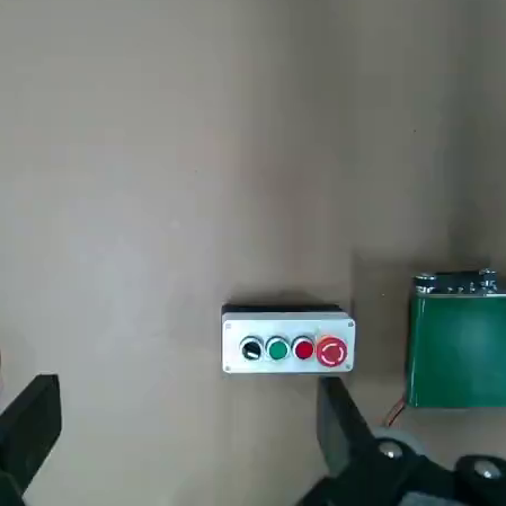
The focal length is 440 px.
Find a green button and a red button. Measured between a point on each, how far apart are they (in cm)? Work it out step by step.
Green button: at (276, 347), depth ≈ 55.2 cm
Red button: at (331, 351), depth ≈ 54.6 cm
Difference across the image ≈ 6.8 cm
Depth difference = 55.2 − 54.6 = 0.6 cm
Straight-line distance = √(difference across the image² + depth difference²) = √(6.8² + 0.6²) = 6.8 cm
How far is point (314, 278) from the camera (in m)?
0.617
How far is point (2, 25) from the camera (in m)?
0.562
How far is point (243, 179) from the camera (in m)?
0.595
